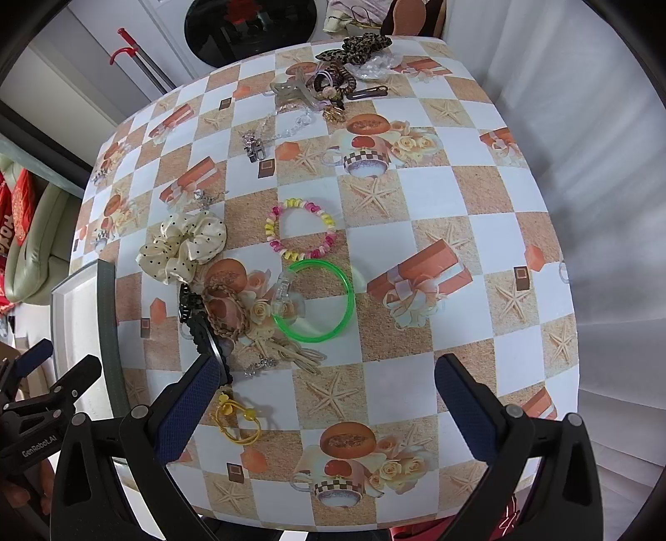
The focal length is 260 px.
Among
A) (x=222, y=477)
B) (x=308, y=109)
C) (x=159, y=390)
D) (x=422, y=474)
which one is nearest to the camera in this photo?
(x=422, y=474)

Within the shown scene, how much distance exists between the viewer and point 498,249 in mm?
226

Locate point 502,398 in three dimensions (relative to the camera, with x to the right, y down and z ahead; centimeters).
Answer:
(17.8, 11.6, 19.7)

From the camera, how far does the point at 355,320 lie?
23.4cm

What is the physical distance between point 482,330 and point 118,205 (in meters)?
0.541

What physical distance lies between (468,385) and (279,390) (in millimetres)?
193

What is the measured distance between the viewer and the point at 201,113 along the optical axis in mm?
315

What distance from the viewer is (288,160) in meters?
0.274

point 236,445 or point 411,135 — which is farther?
point 411,135

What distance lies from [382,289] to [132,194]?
400mm

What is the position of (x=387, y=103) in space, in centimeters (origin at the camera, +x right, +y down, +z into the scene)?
(8.2, -24.2, 27.5)

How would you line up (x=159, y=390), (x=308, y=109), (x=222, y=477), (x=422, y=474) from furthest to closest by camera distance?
(x=308, y=109)
(x=159, y=390)
(x=222, y=477)
(x=422, y=474)

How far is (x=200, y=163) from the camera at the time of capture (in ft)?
0.965

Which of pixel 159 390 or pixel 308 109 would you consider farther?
pixel 308 109

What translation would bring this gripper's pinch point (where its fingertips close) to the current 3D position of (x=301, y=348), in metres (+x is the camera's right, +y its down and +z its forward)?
(-0.025, 0.023, 0.106)

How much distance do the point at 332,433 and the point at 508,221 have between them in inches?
11.47

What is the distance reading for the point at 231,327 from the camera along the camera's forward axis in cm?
24.8

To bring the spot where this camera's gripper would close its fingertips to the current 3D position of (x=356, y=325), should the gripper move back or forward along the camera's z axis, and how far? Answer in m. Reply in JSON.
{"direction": "forward", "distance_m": 0.104}

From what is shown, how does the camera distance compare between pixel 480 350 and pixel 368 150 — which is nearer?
pixel 480 350

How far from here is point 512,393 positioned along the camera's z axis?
0.196 metres

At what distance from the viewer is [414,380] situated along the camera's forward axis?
0.710 feet

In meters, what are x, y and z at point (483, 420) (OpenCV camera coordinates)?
(0.050, 0.043, 0.062)

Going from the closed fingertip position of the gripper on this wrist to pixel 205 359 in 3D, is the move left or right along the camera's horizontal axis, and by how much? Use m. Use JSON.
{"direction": "left", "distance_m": 0.053}

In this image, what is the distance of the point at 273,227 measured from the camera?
0.255 m

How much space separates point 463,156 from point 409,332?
21.8cm

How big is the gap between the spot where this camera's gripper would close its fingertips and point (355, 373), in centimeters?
10.9

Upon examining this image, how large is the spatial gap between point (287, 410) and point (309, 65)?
483mm
